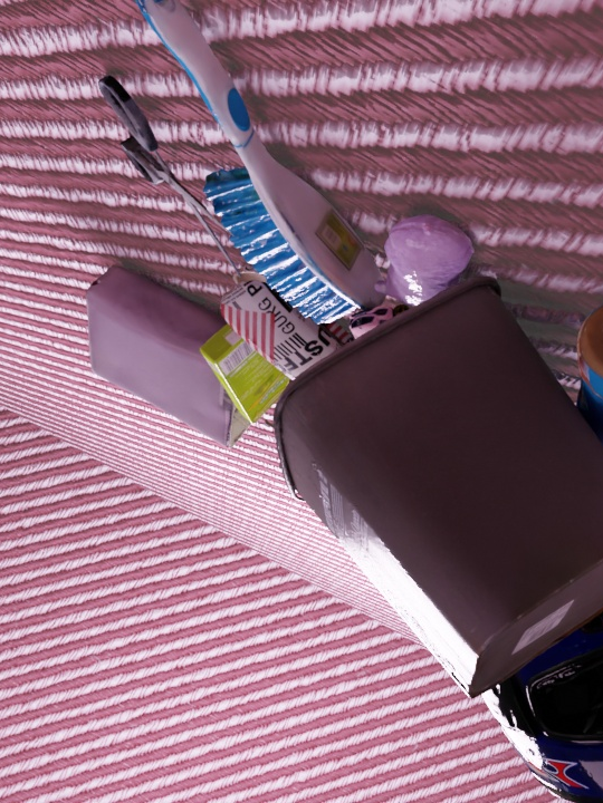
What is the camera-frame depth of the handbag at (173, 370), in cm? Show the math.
Opposite edges: (88, 334), (249, 424)
Physical size across the line of sight ≈ 20.8 cm
Size in pixels = √((249 - 88)² + (424 - 334)²) = 184 px
Focal length ≈ 1020 px
Distance from the camera = focal length · physical size / size in pixels = 1020 · 20.8 / 184 = 115.3 cm
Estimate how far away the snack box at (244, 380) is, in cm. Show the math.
Opposite edges: (205, 341), (273, 404)
Physical size across the line of sight ≈ 9.6 cm
Size in pixels = √((273 - 205)² + (404 - 341)²) = 93 px
Distance from the camera = focal length · physical size / size in pixels = 1020 · 9.6 / 93 = 105.3 cm
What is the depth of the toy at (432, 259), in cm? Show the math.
Opposite edges: (385, 252), (473, 252)
Physical size across the line of sight ≈ 6.3 cm
Size in pixels = 473 - 385 = 88 px
Distance from the camera = focal length · physical size / size in pixels = 1020 · 6.3 / 88 = 73.0 cm
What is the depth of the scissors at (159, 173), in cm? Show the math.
Opposite edges: (107, 75), (236, 276)
Physical size across the line of sight ≈ 18.4 cm
Size in pixels = √((236 - 107)² + (276 - 75)²) = 239 px
Distance from the camera = focal length · physical size / size in pixels = 1020 · 18.4 / 239 = 78.5 cm
